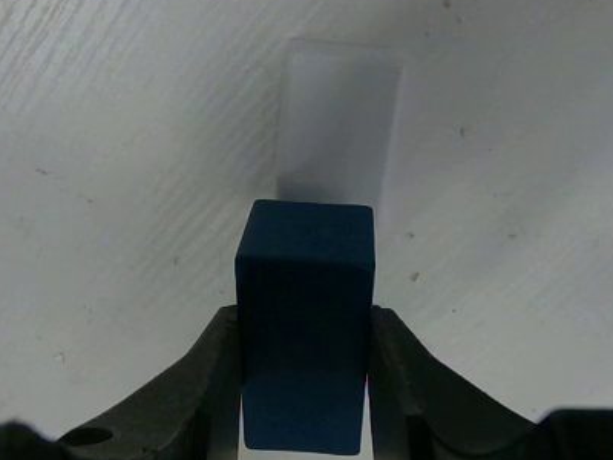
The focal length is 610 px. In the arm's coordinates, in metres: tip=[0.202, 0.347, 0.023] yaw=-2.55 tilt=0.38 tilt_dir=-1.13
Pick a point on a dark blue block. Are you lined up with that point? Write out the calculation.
Dark blue block: pixel (307, 259)
Going straight down, the gripper lands at: (311, 304)
Offset right in the image ~ -0.001 m
Offset up in the image ~ 0.021 m
Image right, in the arm's axes = (cos(yaw), sin(yaw)) = (cos(-2.55), sin(-2.55)) = (-0.830, -0.558)
Image up, in the arm's axes = (-sin(yaw), cos(yaw)) = (0.558, -0.830)
Move = offset right * image right + offset up * image up = -0.001 * (-0.830, -0.558) + 0.021 * (0.558, -0.830) = (0.013, -0.017) m
Target = tip + move = (0.202, 0.347) + (0.013, -0.017) = (0.215, 0.330) m
Length of the move = sqrt(0.013**2 + (-0.017)**2) = 0.021 m
Lined up (within 0.02 m)? 0.021 >= 0.02, so no
